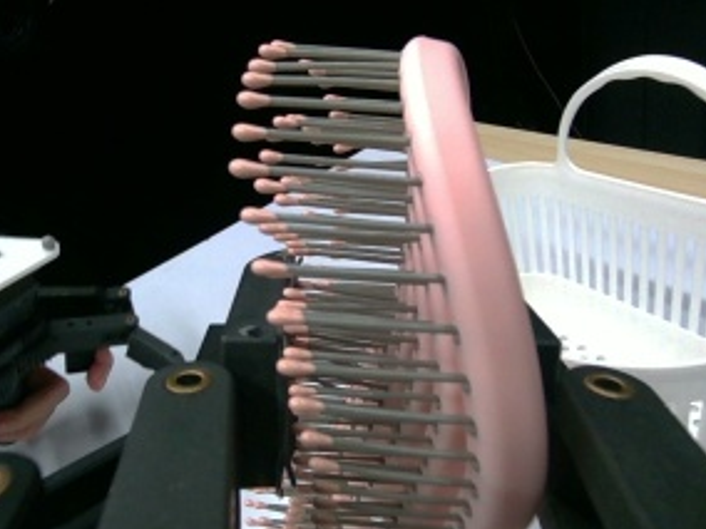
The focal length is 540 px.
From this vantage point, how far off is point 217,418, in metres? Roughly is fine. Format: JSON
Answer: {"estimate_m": 0.06}
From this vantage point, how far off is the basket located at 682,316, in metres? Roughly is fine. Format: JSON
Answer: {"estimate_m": 0.26}
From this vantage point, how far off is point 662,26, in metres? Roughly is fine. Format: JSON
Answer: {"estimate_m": 1.15}
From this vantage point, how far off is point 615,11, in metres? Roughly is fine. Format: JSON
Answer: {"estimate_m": 1.18}
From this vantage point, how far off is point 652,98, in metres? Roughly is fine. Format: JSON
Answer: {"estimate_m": 1.24}
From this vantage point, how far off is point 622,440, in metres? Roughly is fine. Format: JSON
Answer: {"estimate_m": 0.06}
